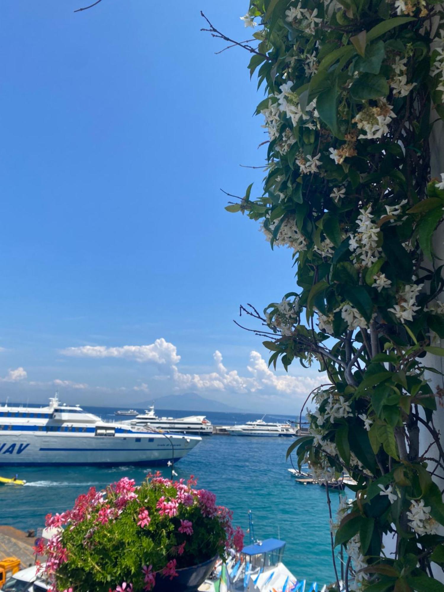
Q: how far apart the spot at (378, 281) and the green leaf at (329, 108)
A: 286 mm
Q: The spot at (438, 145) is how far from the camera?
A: 887 mm
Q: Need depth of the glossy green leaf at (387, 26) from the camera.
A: 680 mm
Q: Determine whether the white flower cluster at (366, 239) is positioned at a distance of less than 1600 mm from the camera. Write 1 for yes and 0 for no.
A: 1
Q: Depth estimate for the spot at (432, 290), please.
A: 806 mm
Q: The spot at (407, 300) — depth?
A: 765 mm
